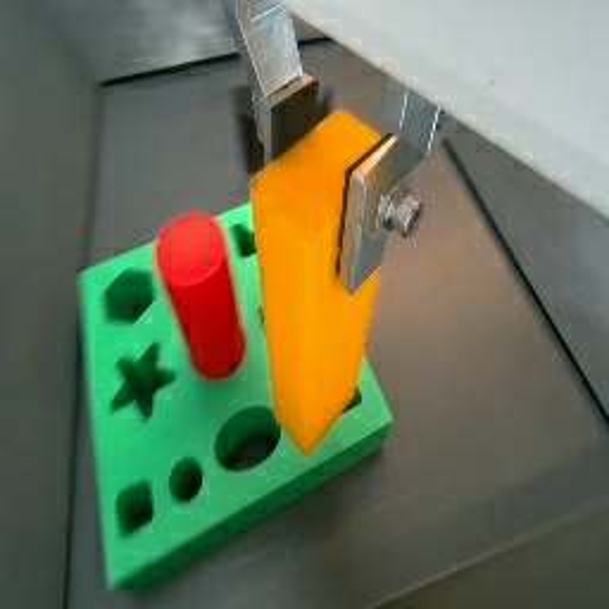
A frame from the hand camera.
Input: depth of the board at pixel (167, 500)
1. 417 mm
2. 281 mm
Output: 2
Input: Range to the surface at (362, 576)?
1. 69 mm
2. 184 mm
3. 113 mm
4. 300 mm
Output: 4
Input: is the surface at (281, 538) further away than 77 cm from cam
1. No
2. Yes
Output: 1
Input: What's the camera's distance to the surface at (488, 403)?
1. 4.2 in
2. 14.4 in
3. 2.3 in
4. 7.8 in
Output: 2
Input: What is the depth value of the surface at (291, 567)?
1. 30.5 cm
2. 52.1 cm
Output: 1
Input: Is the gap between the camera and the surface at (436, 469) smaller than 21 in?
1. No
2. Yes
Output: 2
